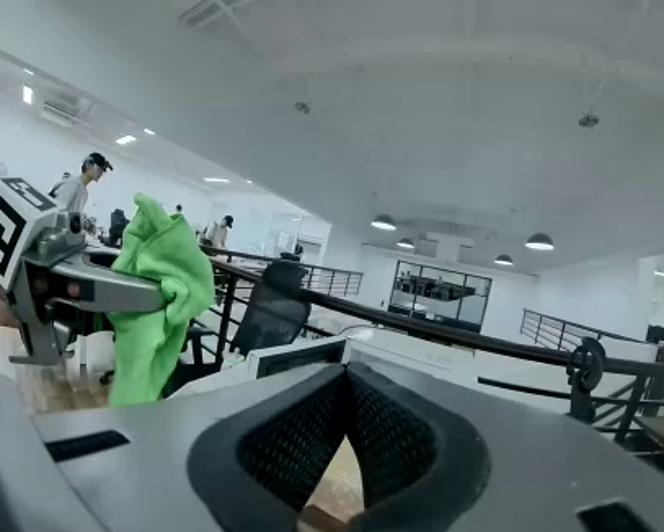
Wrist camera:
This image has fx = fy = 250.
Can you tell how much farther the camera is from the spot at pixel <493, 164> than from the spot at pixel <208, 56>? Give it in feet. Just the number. 4.7
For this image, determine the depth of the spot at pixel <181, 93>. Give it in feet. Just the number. 8.0
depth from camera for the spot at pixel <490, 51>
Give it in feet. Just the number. 5.6
